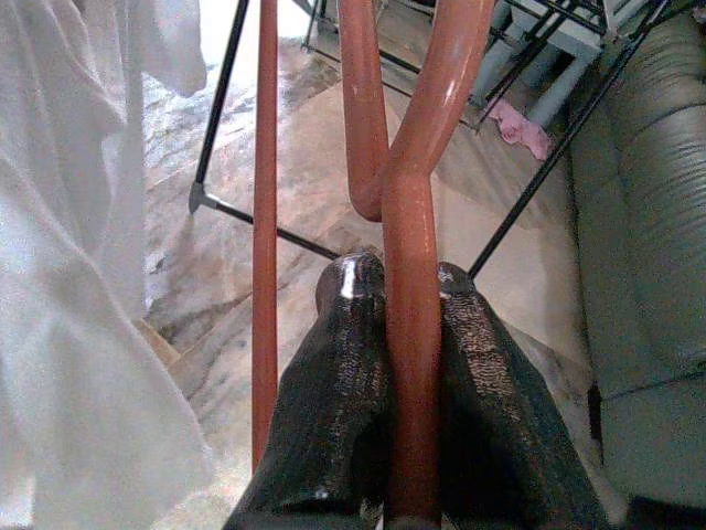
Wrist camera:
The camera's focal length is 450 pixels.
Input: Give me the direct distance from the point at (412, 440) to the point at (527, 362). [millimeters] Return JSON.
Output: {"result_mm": 20}
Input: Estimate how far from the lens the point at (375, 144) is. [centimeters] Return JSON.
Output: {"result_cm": 8.8}
